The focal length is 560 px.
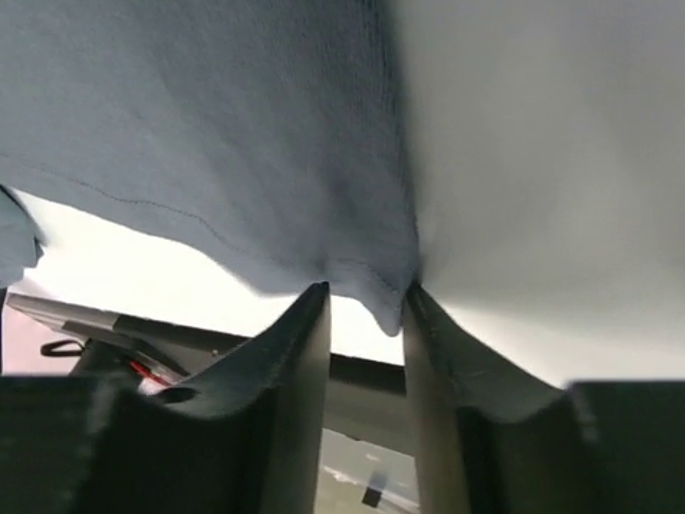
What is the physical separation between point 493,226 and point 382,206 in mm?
23

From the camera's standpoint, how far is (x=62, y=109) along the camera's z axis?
0.141 meters

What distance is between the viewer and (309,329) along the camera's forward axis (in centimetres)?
10.7

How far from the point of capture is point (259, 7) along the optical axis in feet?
0.265

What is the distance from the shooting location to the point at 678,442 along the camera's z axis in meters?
0.030

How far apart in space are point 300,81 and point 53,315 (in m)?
0.529

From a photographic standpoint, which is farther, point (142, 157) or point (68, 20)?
point (142, 157)

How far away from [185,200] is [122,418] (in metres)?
0.128

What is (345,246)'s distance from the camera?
0.443ft

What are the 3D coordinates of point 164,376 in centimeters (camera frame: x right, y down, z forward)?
(-17.4, 11.6, 54.2)

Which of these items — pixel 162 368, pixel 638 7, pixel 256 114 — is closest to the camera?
pixel 638 7

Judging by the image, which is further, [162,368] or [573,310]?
[162,368]

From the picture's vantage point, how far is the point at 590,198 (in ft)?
0.307

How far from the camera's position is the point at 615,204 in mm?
92

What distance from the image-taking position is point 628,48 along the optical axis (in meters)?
0.068

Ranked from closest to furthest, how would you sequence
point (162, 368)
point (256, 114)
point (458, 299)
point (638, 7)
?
point (638, 7)
point (256, 114)
point (458, 299)
point (162, 368)

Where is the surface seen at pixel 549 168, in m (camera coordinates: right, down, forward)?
(0.035, -0.015, 0.092)

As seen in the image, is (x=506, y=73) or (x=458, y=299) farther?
(x=458, y=299)

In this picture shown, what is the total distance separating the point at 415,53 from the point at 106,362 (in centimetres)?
53.6

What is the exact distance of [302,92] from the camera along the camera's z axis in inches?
3.67

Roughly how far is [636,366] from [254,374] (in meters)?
0.103

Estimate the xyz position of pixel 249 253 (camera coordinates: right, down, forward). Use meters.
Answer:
(-0.028, -0.001, 0.164)
